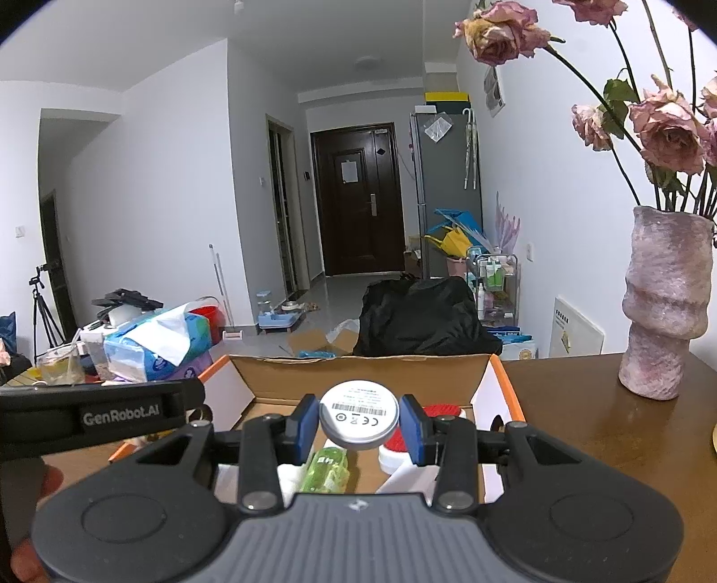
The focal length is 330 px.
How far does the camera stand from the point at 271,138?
319.6 centimetres

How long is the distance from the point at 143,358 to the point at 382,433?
339 mm

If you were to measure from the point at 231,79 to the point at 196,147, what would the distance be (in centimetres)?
68.4

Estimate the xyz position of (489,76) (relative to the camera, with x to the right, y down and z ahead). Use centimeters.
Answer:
(82.6, -158.4, 157.6)

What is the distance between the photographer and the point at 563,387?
37.9cm

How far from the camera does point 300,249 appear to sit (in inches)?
154.08

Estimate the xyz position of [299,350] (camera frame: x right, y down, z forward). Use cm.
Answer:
(-33.9, 14.6, 185.8)

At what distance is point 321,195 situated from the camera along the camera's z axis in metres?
4.439

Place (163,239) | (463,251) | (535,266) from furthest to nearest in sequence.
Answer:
(163,239) → (463,251) → (535,266)

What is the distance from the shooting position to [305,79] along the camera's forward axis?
3291 millimetres

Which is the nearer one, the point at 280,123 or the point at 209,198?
the point at 209,198

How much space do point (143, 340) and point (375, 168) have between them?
443.0cm

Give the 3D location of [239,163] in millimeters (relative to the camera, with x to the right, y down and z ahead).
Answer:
(-1015, -1357, 2453)

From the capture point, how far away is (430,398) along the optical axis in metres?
0.374

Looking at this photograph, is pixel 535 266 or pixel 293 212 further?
pixel 293 212

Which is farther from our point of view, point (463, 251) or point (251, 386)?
point (463, 251)

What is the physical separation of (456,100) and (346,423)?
315.2 cm

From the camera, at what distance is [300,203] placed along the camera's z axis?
3889 millimetres

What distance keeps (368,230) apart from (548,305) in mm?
3488

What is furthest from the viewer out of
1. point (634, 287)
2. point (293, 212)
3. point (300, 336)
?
point (293, 212)

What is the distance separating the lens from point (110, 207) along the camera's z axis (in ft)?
8.395

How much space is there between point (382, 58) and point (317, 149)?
1.669 m

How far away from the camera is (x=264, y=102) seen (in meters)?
2.791
